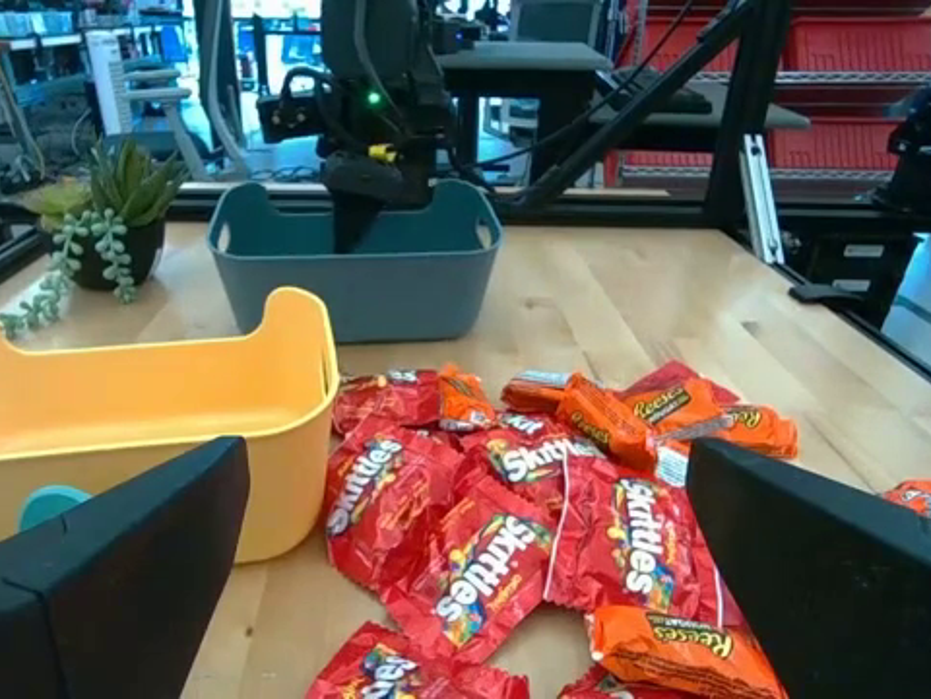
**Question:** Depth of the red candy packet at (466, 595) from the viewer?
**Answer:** approx. 25.3 cm

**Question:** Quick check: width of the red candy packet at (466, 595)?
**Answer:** approx. 4.9 cm

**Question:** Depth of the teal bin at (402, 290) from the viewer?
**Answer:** approx. 43.1 cm

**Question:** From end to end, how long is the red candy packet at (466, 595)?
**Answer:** approx. 8.1 cm

